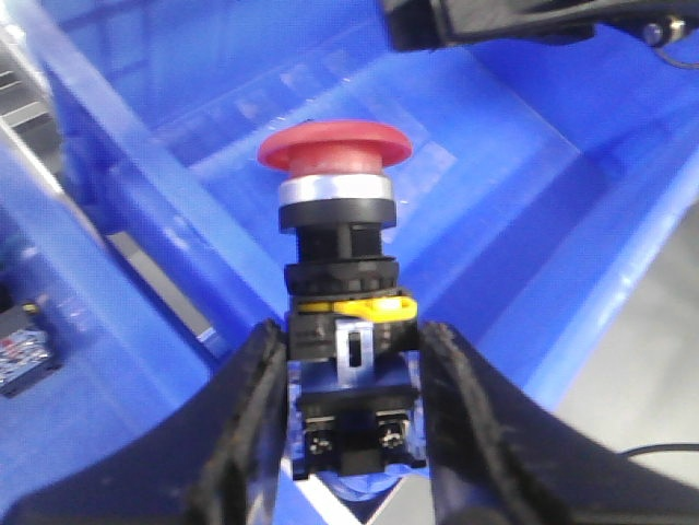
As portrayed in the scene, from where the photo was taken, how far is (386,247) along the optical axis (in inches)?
17.87

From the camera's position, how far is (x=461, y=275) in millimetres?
460

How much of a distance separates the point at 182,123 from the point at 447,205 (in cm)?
24.2

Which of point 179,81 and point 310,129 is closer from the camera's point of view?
point 310,129

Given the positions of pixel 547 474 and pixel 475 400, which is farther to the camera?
pixel 475 400

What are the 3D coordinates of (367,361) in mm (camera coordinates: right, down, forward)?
(4, 25, 111)

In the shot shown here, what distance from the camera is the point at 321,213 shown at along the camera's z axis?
115 mm

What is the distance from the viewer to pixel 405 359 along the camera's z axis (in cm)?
11.4

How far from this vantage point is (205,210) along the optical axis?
0.243 metres

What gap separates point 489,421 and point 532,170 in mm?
505

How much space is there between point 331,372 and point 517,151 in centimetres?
48.6

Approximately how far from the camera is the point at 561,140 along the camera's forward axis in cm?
57.5

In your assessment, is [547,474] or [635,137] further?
[635,137]

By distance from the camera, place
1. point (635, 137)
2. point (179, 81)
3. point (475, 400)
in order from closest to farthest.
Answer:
point (475, 400)
point (179, 81)
point (635, 137)

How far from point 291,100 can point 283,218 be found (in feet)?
1.318

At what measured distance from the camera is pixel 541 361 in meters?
0.249

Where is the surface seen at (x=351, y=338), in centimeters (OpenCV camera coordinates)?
(0.0, 2.0, 11.2)

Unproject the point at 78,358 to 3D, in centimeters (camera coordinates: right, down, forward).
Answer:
(-16.9, 7.3, 33.8)

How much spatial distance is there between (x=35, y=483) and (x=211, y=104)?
309 millimetres

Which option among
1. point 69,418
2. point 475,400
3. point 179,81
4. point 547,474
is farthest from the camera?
point 179,81

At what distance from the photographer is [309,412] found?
108 millimetres

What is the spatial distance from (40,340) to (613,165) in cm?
52.7

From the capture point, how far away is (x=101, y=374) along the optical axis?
1.110 ft
